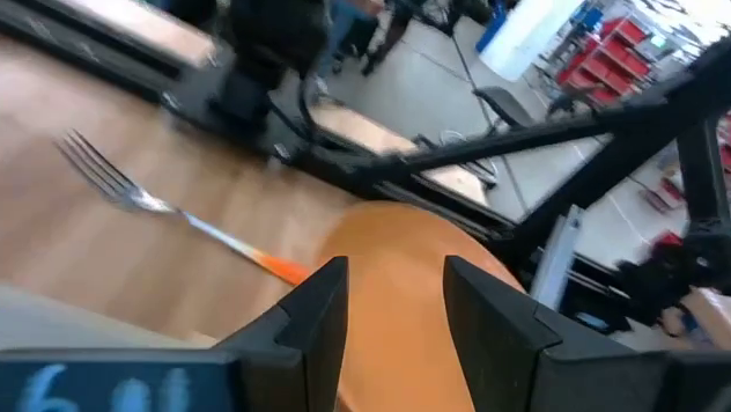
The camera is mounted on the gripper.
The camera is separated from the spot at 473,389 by 8 centimetres.
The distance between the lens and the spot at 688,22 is 389 centimetres.
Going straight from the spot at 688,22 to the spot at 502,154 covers 515 centimetres.
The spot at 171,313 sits 24 centimetres from the camera.
